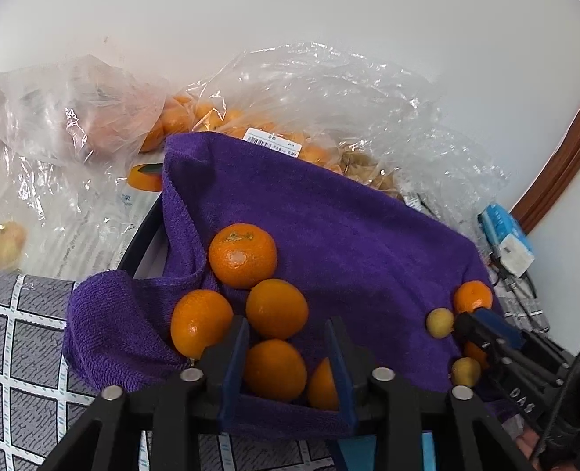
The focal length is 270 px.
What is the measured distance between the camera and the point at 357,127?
305 mm

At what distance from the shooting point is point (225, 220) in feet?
0.654

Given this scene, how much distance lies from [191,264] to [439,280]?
0.243 metres

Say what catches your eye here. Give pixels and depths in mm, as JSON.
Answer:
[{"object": "mandarin", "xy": [275, 371], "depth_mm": 110}]

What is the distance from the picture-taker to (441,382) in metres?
0.167

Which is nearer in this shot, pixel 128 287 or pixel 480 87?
pixel 128 287

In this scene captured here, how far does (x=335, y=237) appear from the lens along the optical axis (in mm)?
233

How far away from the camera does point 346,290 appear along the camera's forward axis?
196mm

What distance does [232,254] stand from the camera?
0.485ft

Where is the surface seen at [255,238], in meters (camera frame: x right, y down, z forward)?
(-0.020, 0.001, 0.157)

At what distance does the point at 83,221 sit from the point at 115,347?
11.3 cm

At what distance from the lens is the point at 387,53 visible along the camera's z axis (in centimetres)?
28.5

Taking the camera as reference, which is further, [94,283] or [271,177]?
[271,177]

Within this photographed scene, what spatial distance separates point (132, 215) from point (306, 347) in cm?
15.4

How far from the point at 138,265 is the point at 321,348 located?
11.8cm

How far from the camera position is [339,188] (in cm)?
24.8

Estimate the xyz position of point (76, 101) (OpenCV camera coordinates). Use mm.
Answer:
(-169, -112, 146)

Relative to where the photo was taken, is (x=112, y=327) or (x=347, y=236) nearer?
(x=112, y=327)
